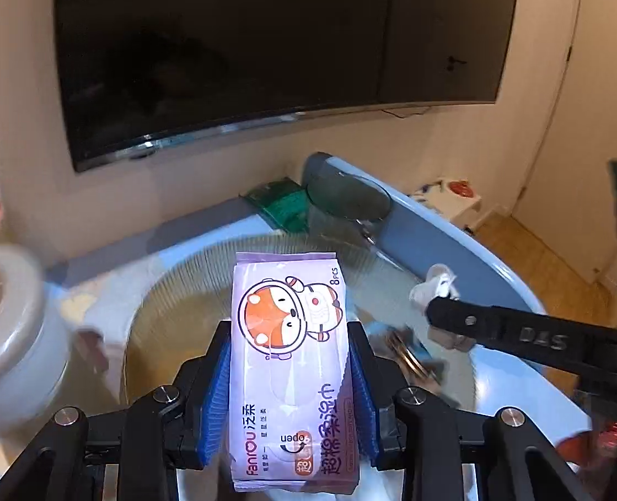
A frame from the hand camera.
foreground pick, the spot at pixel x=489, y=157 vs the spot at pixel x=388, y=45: The spot at pixel x=388, y=45
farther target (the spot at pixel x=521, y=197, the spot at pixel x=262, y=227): The spot at pixel x=521, y=197
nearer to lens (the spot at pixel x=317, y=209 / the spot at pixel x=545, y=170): The spot at pixel x=317, y=209
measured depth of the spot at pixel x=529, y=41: 36.8 inches
